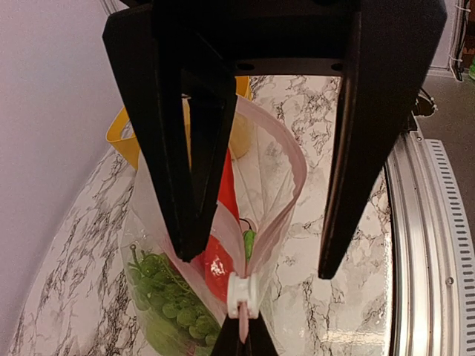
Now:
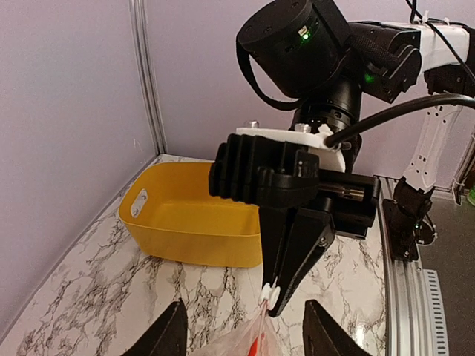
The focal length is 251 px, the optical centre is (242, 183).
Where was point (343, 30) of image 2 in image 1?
moved
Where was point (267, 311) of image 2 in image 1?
moved
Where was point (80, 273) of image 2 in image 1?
[88, 208]
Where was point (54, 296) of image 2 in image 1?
[68, 235]
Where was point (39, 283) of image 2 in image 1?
[56, 231]
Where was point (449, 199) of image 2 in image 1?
[448, 76]
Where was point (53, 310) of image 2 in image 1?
[67, 247]
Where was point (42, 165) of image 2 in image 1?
[39, 123]
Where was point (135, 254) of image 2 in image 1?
[133, 176]
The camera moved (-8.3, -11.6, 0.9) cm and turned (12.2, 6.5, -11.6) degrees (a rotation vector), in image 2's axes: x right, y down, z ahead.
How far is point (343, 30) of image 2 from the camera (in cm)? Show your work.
Same point in image 1: it moved, so can't triangulate
Estimated depth ≈ 15.2 cm
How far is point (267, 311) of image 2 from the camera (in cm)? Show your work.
Same point in image 1: it moved, so can't triangulate
Estimated depth ≈ 15.3 cm
